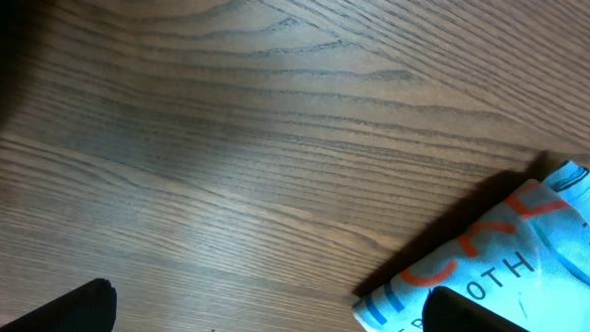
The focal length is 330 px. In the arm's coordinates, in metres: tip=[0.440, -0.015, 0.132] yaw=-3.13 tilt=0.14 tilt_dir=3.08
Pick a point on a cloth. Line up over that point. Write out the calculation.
Cloth: pixel (515, 266)
Spot straight below the gripper: (242, 139)
Gap right in the picture ≈ 0.193 m
Gap up in the picture ≈ -0.085 m
Picture right, in the arm's axes = (cos(yaw), sin(yaw)) = (cos(-3.13), sin(-3.13)) = (-1.000, -0.012)
Picture up, in the arm's axes = (-sin(yaw), cos(yaw)) = (0.012, -1.000)
Move = gap right × picture right + gap up × picture up = 0.193 × (-1.000, -0.012) + (-0.085) × (0.012, -1.000) = (-0.194, 0.083) m
Target = tip + move = (0.440, -0.015) + (-0.194, 0.083) = (0.246, 0.068) m
Distance to move = √((-0.194)² + 0.083²) = 0.211 m
Lined up already (within 0.02 m)? 0.211 ≥ 0.02, so no
